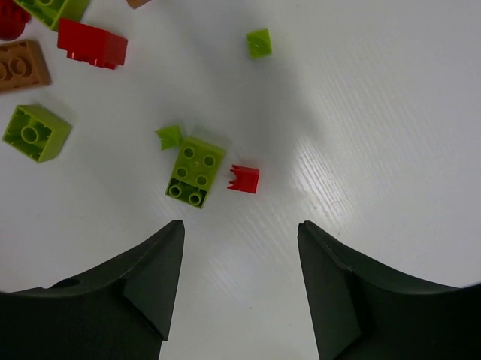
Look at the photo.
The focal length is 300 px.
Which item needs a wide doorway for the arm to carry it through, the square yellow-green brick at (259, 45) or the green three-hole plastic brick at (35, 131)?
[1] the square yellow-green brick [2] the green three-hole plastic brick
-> [2] the green three-hole plastic brick
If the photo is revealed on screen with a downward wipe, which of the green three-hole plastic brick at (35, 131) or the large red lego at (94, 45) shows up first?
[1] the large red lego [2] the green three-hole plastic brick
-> [1] the large red lego
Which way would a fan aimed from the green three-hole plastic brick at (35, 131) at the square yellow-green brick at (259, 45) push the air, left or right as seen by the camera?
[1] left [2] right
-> [2] right
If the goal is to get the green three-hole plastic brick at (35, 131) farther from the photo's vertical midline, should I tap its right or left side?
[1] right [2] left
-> [1] right
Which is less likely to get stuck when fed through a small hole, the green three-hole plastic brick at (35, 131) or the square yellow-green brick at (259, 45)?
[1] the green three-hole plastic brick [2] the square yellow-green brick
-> [2] the square yellow-green brick
